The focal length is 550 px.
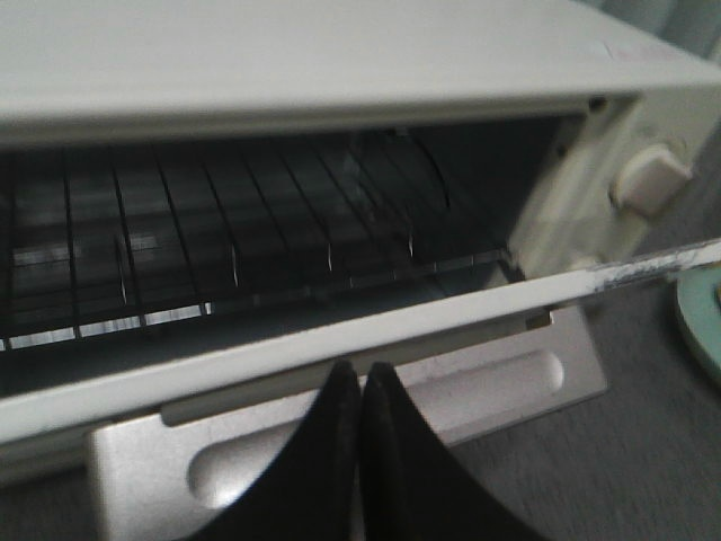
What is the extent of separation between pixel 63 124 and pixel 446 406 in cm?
12.9

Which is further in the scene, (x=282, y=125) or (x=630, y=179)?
(x=630, y=179)

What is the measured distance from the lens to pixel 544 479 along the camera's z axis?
29.2 cm

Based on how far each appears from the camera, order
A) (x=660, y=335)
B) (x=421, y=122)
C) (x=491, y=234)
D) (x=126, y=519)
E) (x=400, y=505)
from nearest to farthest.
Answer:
1. (x=400, y=505)
2. (x=126, y=519)
3. (x=421, y=122)
4. (x=491, y=234)
5. (x=660, y=335)

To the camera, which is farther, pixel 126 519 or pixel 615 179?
pixel 615 179

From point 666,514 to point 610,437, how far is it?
45mm

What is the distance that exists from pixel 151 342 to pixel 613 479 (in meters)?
0.252

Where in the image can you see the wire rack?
(227, 247)

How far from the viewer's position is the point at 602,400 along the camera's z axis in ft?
1.112

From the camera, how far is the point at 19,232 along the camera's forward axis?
312mm

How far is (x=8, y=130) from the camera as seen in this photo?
13.6 cm

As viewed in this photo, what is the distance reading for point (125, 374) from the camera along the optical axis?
143 mm

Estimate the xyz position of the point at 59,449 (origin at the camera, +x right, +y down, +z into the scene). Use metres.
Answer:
(-0.074, 0.050, 0.138)

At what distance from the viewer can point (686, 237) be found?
492 millimetres

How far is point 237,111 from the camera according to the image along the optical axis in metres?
0.155

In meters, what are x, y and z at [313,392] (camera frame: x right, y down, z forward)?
(-0.013, 0.040, 0.154)

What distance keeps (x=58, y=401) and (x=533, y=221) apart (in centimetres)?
22.4

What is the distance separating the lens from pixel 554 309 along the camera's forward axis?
0.633 ft
